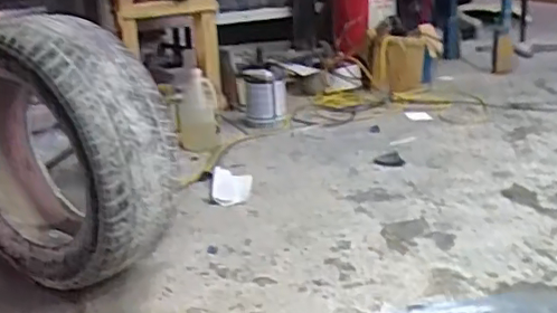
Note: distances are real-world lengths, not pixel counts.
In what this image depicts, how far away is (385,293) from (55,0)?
1.819m

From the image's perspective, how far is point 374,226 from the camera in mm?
1831

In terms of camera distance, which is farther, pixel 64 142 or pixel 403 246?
pixel 64 142

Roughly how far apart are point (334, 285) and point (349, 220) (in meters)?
0.370

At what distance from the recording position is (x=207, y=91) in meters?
2.550

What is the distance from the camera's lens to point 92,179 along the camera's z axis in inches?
50.68

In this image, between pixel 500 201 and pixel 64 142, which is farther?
pixel 64 142

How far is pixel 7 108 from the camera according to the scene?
1.566 metres

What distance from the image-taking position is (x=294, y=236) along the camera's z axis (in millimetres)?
1765

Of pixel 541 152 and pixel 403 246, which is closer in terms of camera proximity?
pixel 403 246

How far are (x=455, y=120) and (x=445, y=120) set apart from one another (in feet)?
0.138

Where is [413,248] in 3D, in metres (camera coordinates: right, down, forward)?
(0.331, 0.227, 1.635)

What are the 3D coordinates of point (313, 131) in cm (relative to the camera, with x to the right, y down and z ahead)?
(14.1, -10.1, 266.2)

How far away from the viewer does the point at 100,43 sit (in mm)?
1325

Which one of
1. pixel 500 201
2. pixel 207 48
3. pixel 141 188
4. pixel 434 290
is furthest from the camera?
pixel 207 48

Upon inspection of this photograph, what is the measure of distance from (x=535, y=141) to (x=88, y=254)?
5.896ft

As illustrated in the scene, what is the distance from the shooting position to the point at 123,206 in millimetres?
1318

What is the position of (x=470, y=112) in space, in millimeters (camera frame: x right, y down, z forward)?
(819, -188, 2857)

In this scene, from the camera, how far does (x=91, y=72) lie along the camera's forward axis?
1285mm

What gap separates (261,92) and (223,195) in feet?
2.053

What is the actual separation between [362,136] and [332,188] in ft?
1.717

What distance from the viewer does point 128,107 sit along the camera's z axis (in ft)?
4.355

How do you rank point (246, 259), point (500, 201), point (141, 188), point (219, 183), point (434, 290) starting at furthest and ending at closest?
point (219, 183), point (500, 201), point (246, 259), point (434, 290), point (141, 188)
